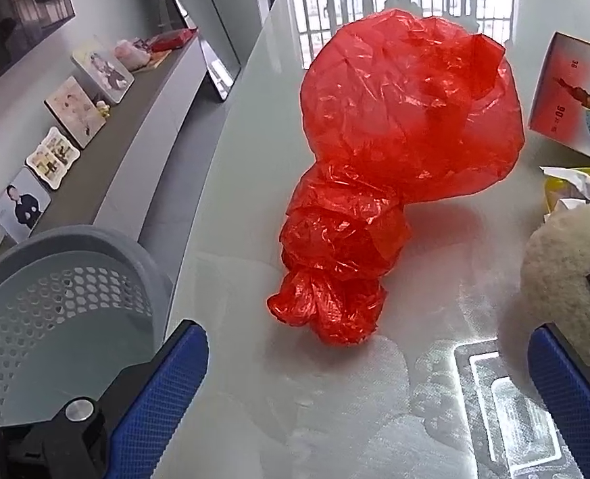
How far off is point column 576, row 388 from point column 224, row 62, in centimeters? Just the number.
222
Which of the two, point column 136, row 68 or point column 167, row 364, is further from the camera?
point column 136, row 68
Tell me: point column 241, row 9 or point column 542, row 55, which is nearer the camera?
point column 542, row 55
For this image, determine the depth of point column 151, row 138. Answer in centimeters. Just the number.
121
